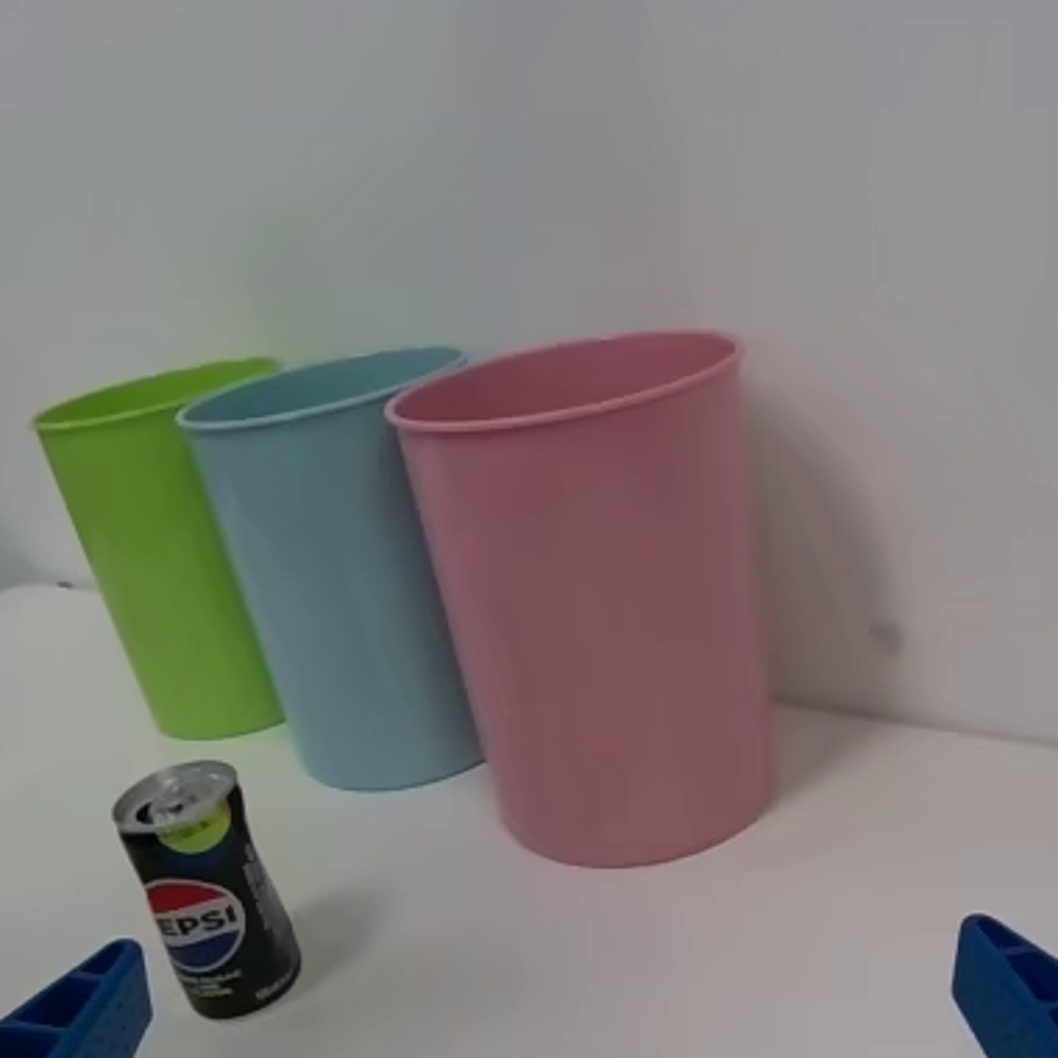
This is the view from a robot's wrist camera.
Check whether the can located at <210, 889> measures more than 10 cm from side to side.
no
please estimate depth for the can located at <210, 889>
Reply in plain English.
In this image, the depth of the can located at <210, 889> is roughly 44.7 cm.
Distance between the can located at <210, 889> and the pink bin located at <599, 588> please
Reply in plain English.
Going straight from the can located at <210, 889> to the pink bin located at <599, 588> covers 20.3 cm.
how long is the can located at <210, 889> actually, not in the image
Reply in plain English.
The longest measurement of the can located at <210, 889> is around 11.3 cm.
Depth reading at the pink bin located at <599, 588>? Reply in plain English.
The pink bin located at <599, 588> appears at a camera distance of 46.3 cm.
